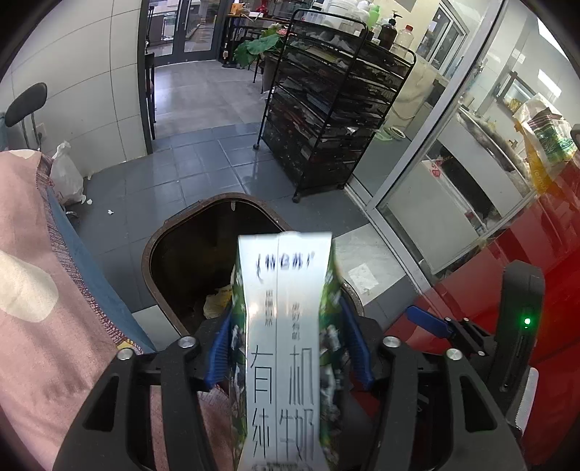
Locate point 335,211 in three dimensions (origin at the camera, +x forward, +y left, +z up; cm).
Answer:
(113.6, -22.3, 16.2)

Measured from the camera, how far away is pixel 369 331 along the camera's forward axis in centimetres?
8.8

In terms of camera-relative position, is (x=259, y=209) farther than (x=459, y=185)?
No

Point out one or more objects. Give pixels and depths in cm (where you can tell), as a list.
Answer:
- white plastic bag (66,173)
- brown trash bin (160,246): 27.0 cm
- black wheeled rack (326,108): 72.8 cm

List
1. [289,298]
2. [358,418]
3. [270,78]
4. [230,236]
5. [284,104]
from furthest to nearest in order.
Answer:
[270,78], [284,104], [358,418], [230,236], [289,298]

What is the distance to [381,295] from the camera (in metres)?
0.94

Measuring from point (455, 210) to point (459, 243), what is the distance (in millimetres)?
151

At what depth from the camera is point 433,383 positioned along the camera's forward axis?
62 millimetres

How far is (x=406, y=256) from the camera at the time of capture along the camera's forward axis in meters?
1.03

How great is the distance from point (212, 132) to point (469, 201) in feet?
4.96

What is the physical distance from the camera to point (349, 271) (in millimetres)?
963

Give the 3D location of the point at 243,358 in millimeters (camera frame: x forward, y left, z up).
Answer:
(84, 21, -49)

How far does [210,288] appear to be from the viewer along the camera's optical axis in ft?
1.71

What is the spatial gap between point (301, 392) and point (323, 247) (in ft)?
0.22

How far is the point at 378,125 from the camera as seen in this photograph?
0.88m

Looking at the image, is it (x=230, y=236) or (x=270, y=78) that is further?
(x=270, y=78)

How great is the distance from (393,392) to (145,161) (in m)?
1.38

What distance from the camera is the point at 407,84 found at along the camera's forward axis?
1454 millimetres
